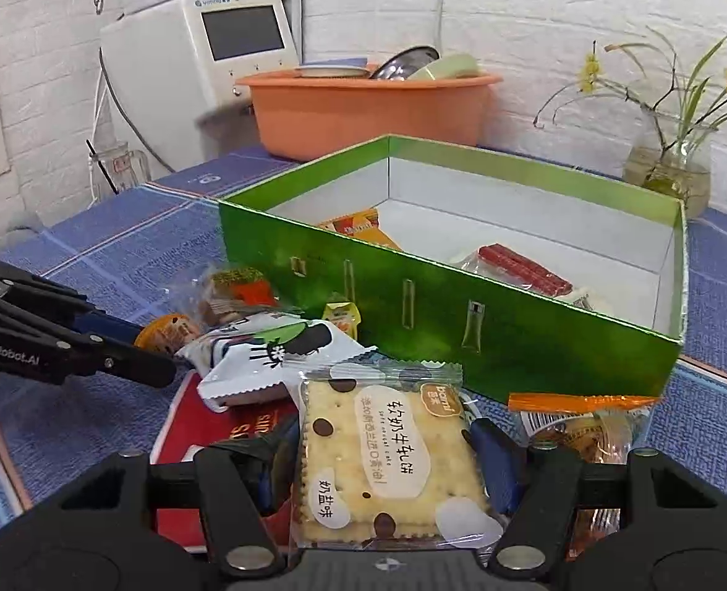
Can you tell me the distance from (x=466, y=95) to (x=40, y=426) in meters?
0.539

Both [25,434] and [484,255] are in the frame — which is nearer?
[25,434]

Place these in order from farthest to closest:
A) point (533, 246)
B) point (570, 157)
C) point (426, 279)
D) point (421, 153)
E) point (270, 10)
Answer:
point (270, 10), point (570, 157), point (421, 153), point (533, 246), point (426, 279)

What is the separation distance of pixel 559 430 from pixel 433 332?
3.46 inches

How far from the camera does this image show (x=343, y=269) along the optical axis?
0.813ft

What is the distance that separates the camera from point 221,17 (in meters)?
0.663

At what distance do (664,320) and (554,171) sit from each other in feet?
0.561

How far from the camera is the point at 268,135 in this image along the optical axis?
0.608m

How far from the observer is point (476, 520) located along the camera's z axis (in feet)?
0.320

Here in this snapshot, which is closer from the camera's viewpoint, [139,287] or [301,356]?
[301,356]

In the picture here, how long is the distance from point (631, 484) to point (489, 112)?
68.1cm

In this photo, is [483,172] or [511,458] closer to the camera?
[511,458]

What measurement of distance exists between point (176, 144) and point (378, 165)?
54.7 cm

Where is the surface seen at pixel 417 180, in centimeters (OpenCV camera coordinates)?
(5.1, -11.2, 43.4)

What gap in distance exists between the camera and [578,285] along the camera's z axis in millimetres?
318

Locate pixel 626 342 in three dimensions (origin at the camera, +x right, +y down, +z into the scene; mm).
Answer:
(107, 19, 166)

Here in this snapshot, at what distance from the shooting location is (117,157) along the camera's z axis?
0.728m

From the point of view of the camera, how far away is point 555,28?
52.5cm

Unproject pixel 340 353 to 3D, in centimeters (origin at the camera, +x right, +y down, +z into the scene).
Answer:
(-1.0, 2.5, 20.1)

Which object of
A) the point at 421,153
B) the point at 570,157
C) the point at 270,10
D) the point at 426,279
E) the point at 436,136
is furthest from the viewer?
the point at 270,10

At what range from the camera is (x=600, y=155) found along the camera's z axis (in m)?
0.573

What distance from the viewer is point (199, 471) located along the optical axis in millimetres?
81

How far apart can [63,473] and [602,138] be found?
68.9 centimetres
